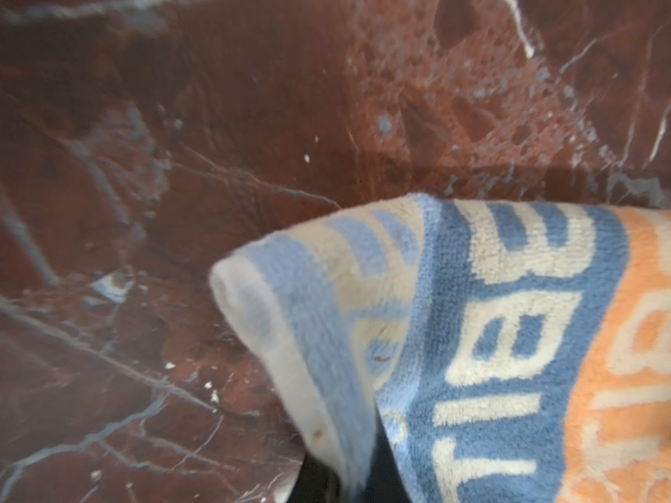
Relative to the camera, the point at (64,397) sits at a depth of 4.4 inches.
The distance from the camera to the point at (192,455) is 4.8 inches.
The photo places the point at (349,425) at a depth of 2.8 inches.
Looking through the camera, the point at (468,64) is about 3.5 inches away.
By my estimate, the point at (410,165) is 3.8 inches from the camera.
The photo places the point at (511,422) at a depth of 4.0 inches.
